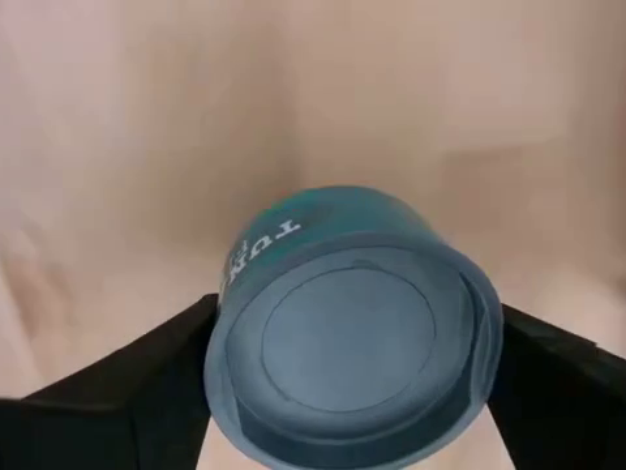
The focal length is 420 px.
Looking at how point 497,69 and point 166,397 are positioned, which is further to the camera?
point 497,69

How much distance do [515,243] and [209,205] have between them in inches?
4.30

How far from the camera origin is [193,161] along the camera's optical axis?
127mm

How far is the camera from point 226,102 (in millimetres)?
123

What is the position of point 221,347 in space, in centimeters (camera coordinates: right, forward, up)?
(-1.8, 8.2, -2.2)

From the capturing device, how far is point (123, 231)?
131 millimetres

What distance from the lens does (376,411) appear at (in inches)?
3.84

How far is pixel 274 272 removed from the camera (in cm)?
7.6

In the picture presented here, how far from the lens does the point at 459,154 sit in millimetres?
139

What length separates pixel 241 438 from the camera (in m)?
0.09

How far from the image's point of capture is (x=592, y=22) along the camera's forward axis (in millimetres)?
130

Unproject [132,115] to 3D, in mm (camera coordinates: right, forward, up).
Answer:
(-52, 120, 34)

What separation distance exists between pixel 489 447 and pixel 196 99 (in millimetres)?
188

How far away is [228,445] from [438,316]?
0.392 ft

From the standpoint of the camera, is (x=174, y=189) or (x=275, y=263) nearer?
(x=275, y=263)

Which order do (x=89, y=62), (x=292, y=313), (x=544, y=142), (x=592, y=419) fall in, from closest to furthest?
1. (x=592, y=419)
2. (x=292, y=313)
3. (x=89, y=62)
4. (x=544, y=142)

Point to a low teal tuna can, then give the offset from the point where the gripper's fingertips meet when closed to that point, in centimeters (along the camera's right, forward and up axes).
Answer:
(351,341), offset (-0.1, -1.8, -0.4)
